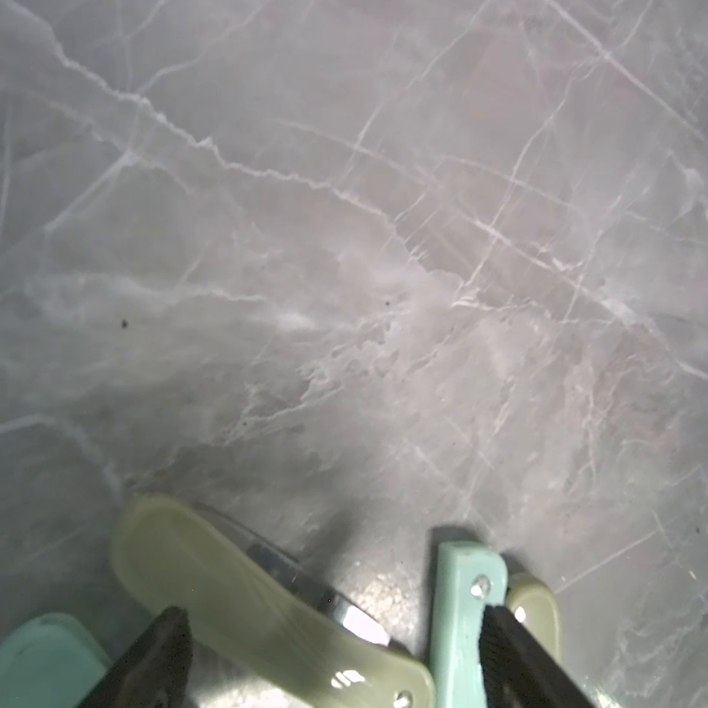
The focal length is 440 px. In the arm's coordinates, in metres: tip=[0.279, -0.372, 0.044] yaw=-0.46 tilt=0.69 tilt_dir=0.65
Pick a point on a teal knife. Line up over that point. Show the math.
Teal knife: pixel (456, 638)
Spot straight below the gripper: (307, 587)
Error right in the image ~ 0.044 m
Error up in the image ~ -0.017 m
Image right, in the arm's axes = (cos(yaw), sin(yaw)) = (cos(-0.46), sin(-0.46)) = (0.896, -0.444)
Image up, in the arm's axes = (-sin(yaw), cos(yaw)) = (0.444, 0.896)
Move = error right * image right + error up * image up = 0.044 * (0.896, -0.444) + (-0.017) * (0.444, 0.896) = (0.032, -0.035) m
New position = tip + move = (0.279, -0.372) + (0.032, -0.035) = (0.311, -0.407) m
Length of the move = sqrt(0.032**2 + (-0.035)**2) = 0.047 m
Lined up before moving (within 0.02 m)? 0.047 >= 0.02, so no
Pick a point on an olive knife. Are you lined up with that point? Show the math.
Olive knife: pixel (226, 591)
Spot straight below the gripper: (307, 587)
Error right in the image ~ -0.023 m
Error up in the image ~ 0.002 m
Image right, in the arm's axes = (cos(yaw), sin(yaw)) = (cos(-0.46), sin(-0.46)) = (0.896, -0.444)
Image up, in the arm's axes = (-sin(yaw), cos(yaw)) = (0.444, 0.896)
Move = error right * image right + error up * image up = -0.023 * (0.896, -0.444) + 0.002 * (0.444, 0.896) = (-0.020, 0.012) m
New position = tip + move = (0.279, -0.372) + (-0.020, 0.012) = (0.259, -0.360) m
Length of the move = sqrt((-0.020)**2 + 0.012**2) = 0.023 m
Lined up (within 0.02 m)? 0.023 >= 0.02, so no
